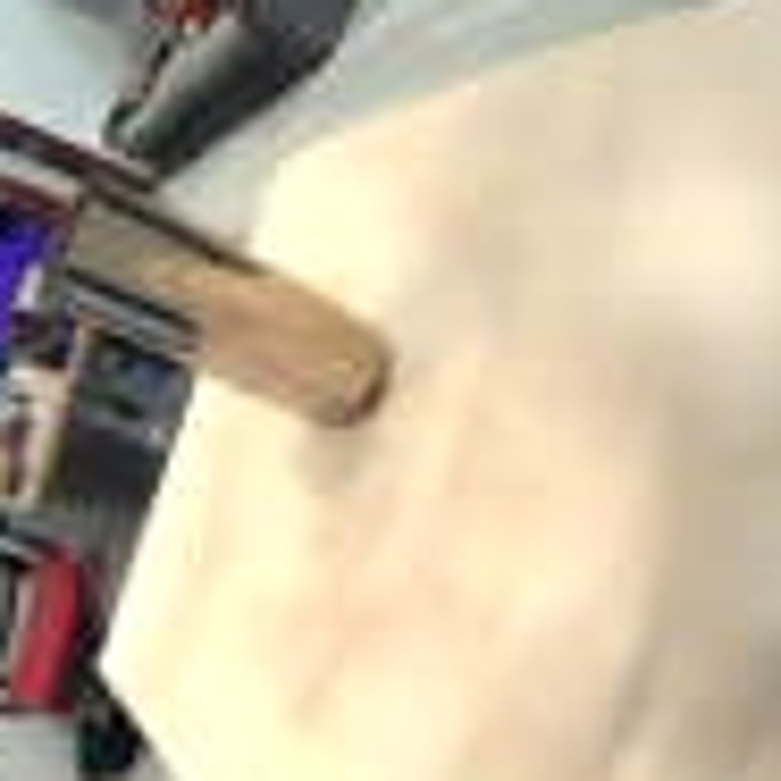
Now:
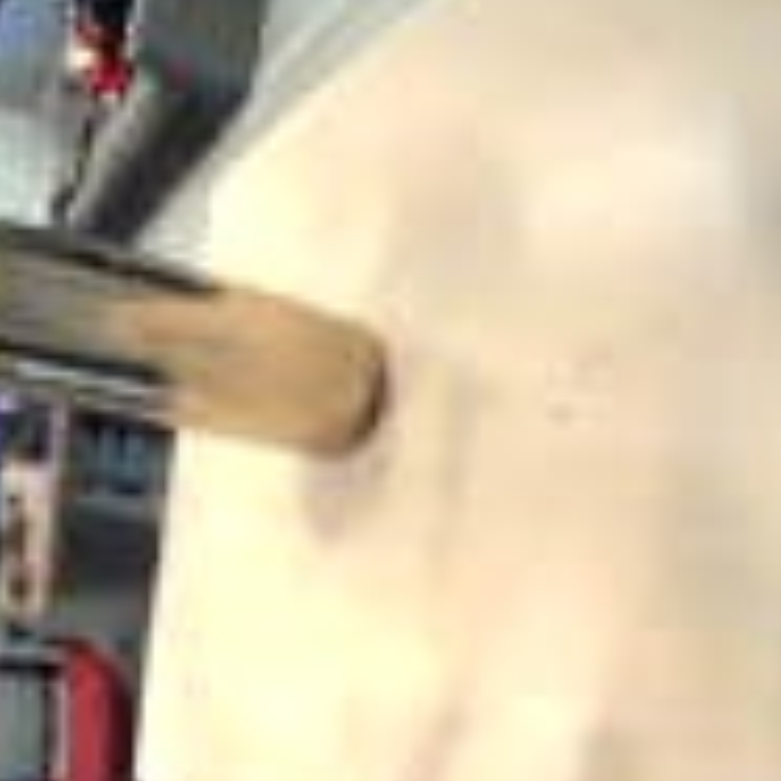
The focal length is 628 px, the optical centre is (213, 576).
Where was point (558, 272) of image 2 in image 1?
[539, 334]
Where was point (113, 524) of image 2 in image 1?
[109, 441]
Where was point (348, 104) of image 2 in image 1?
[417, 134]
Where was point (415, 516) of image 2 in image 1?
[386, 490]
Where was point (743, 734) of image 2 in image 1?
[580, 694]
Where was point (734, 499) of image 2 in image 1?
[613, 532]
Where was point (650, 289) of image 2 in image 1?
[599, 367]
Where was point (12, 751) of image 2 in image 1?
out of view
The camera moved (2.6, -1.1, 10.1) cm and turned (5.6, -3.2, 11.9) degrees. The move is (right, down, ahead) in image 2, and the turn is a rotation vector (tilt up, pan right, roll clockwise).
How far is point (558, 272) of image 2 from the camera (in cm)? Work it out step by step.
In image 1: (539, 334)
Lens distortion: too large to triangulate
Depth by eye ≈ 28.5 cm
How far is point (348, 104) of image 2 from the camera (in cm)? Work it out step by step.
In image 1: (417, 134)
Lens distortion: too large to triangulate
Depth by eye ≈ 46.8 cm
